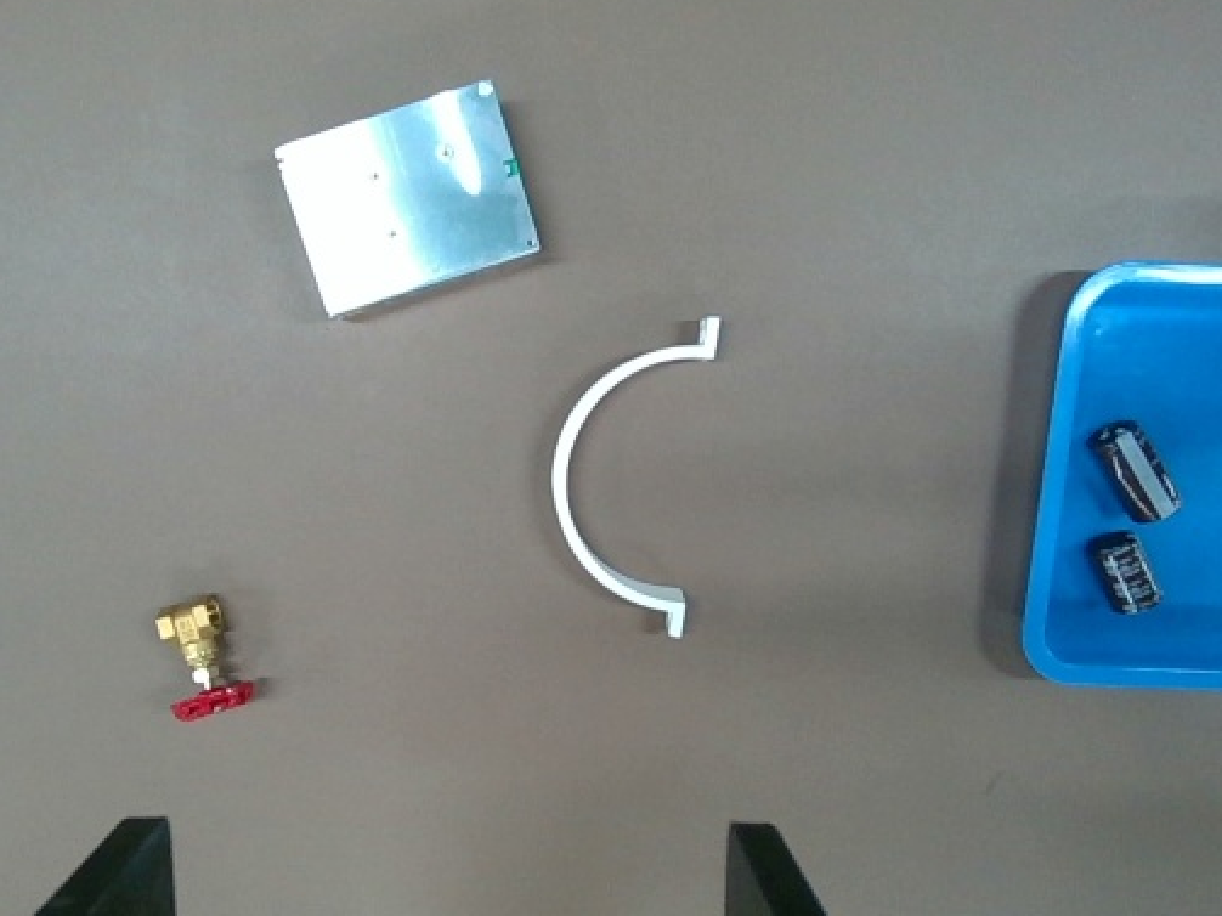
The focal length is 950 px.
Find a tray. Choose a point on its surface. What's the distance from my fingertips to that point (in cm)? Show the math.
Where the fingertips would meet: at (449, 874), depth ≈ 16.4 cm
Tray: at (1181, 645), depth ≈ 61.5 cm
Ahead = object depth − fingertip depth = 61.5 − 16.4 = 45.1 cm
Right of the fingertips ≈ 45.4 cm
Down from the fingertips ≈ 2.1 cm
Distance = √(ahead² + right² + down²) = √(45.1² + 45.4² + 2.1²) = 64.0 cm
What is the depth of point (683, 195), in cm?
57.6
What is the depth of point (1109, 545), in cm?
59.1
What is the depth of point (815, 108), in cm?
56.8
